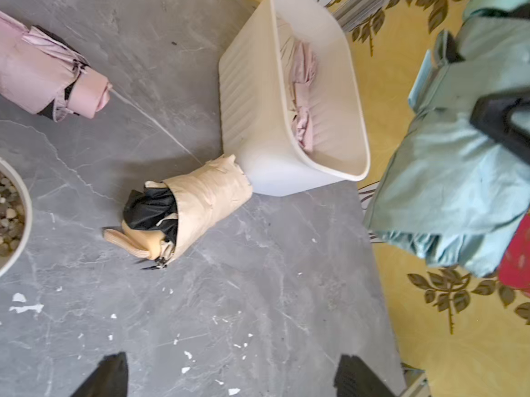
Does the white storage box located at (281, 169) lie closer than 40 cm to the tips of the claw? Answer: yes
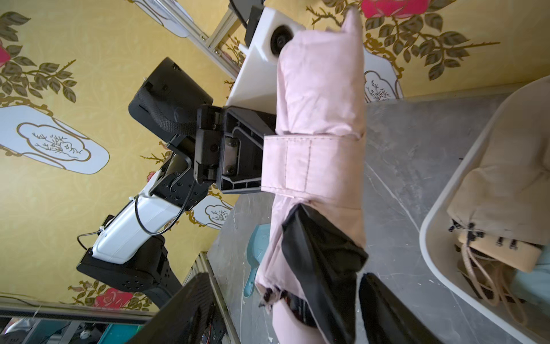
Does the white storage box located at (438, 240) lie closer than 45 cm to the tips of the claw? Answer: yes
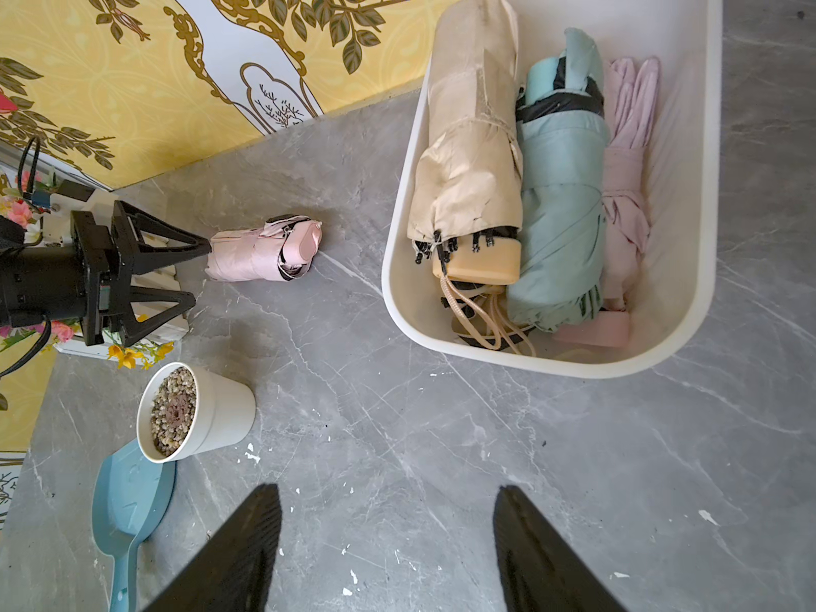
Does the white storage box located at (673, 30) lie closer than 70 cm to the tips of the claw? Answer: yes
